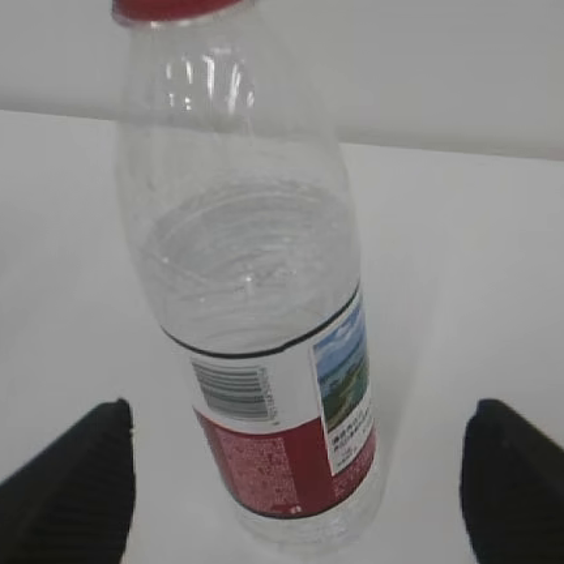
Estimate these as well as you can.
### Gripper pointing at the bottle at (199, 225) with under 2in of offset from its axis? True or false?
True

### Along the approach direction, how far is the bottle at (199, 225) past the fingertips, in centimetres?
5.2cm in the pointing direction.

